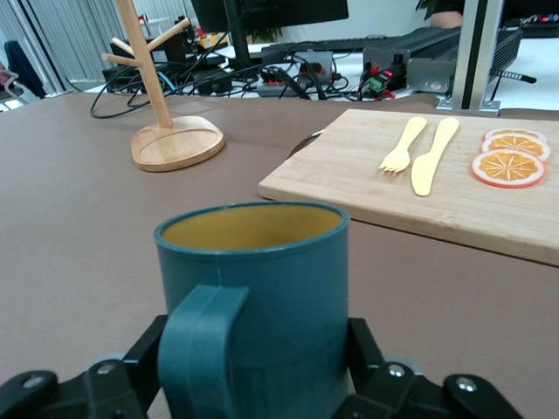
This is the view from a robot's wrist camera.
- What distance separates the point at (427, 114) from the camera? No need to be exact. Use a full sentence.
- Measured from the camera, the point at (427, 114) is 18 inches away.
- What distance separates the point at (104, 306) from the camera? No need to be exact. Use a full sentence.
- Measured from the camera, the point at (104, 306) is 10 inches away.
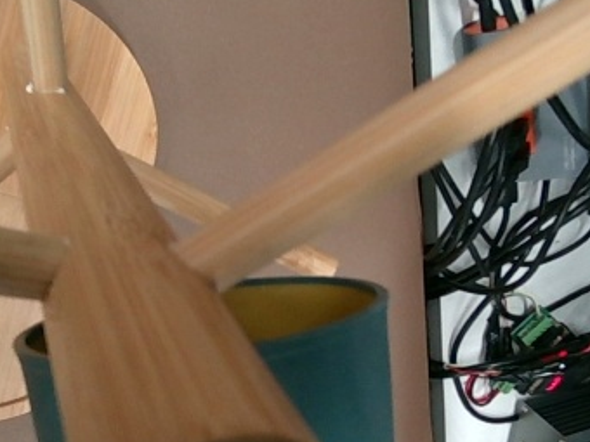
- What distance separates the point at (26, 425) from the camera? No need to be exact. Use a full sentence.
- Measured from the camera, the point at (26, 425) is 14 inches away.
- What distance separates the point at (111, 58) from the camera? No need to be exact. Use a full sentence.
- Measured from the camera, the point at (111, 58) is 12 inches away.
